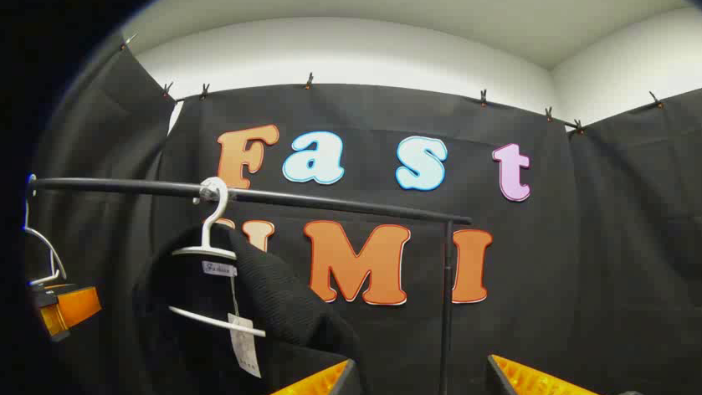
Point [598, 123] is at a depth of 0.942m.
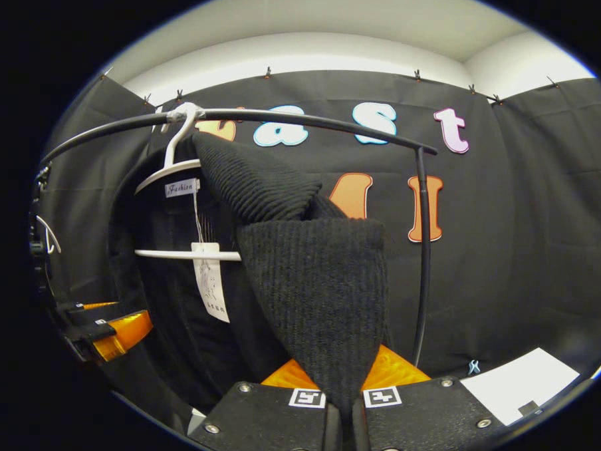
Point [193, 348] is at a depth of 0.229m.
